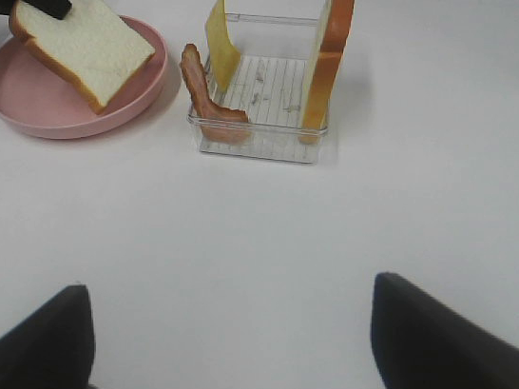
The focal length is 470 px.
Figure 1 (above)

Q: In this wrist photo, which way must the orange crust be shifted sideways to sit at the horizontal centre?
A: Right.
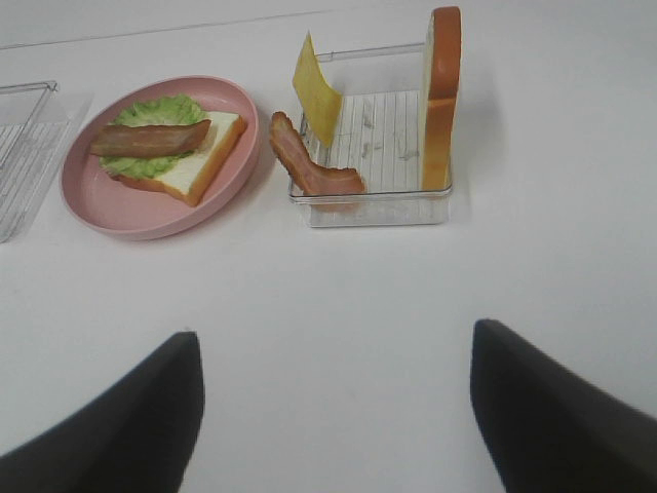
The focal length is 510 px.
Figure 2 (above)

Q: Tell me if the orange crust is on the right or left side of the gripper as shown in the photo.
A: Left.
